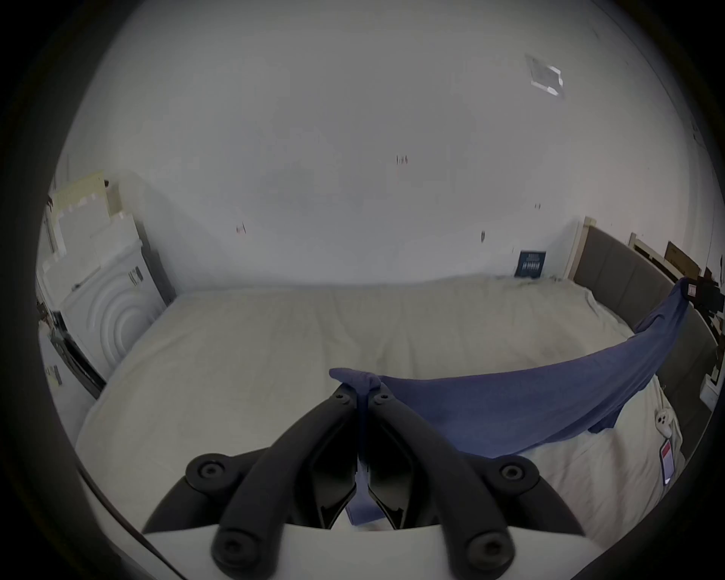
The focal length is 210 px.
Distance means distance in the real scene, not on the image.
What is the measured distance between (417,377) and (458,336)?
0.190 metres

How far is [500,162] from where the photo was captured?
1.977ft

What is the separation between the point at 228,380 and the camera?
1.488 feet

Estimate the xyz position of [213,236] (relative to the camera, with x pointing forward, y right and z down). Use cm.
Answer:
(78.2, -66.5, -23.8)

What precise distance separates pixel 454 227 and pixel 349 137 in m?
0.505

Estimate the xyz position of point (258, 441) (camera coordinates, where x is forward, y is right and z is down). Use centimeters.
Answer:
(32.7, -21.2, 30.6)

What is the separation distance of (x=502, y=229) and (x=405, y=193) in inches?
17.40

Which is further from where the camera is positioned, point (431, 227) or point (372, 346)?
point (431, 227)

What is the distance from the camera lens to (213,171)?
62.8 centimetres

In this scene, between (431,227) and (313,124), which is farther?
(431,227)

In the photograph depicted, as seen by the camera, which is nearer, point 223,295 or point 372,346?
point 372,346

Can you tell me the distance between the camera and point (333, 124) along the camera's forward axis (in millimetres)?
567

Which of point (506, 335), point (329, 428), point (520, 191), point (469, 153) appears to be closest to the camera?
point (329, 428)

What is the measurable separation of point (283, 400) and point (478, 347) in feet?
1.664

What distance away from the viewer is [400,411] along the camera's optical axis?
7.9 centimetres

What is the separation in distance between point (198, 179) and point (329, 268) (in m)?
0.698

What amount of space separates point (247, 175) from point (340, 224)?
1.347ft

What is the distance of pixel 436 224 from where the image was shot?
0.754 m

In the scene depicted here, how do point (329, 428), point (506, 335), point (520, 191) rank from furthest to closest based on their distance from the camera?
point (520, 191) > point (506, 335) > point (329, 428)

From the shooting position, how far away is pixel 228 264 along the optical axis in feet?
2.807

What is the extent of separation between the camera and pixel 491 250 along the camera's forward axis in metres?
0.798

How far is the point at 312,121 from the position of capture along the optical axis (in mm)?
559

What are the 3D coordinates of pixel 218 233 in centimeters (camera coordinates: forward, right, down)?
(77.4, -63.3, -24.9)
